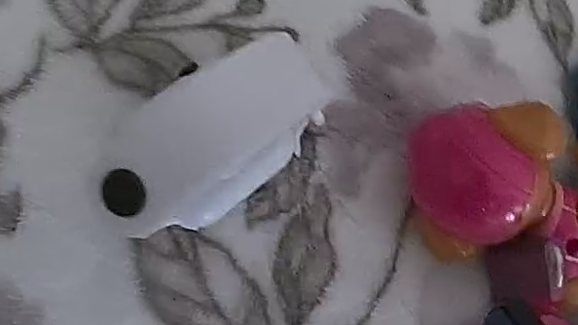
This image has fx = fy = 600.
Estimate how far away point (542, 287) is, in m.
0.14
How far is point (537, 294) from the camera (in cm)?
14.3
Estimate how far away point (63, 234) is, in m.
0.15
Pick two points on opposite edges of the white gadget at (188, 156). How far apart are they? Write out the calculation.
Physical size ≈ 5.4 cm
Opposite edges: (108, 213), (315, 68)
Size in the image = √((315 − 108)² + (213 − 68)²) = 253 px
